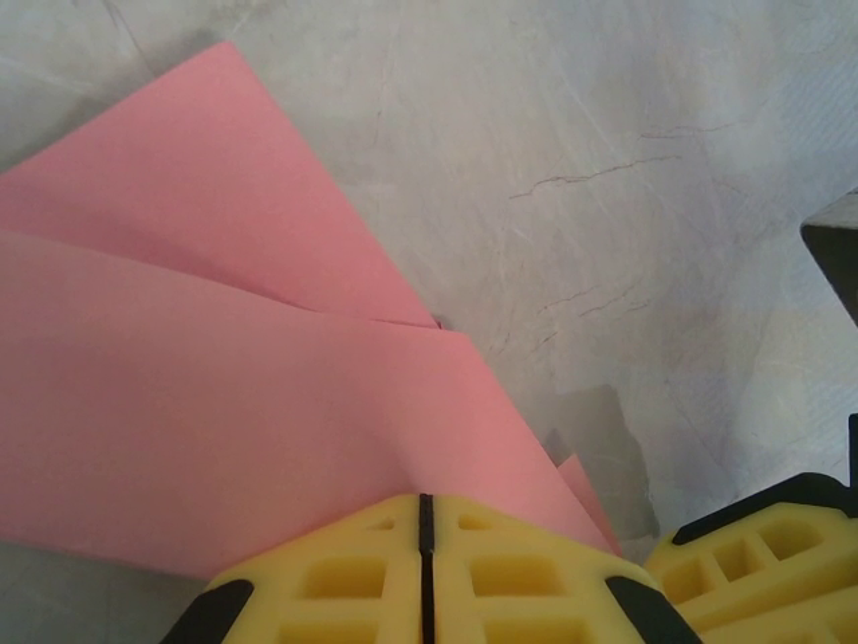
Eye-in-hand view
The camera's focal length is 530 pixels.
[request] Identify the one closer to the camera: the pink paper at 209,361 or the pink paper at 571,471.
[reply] The pink paper at 209,361
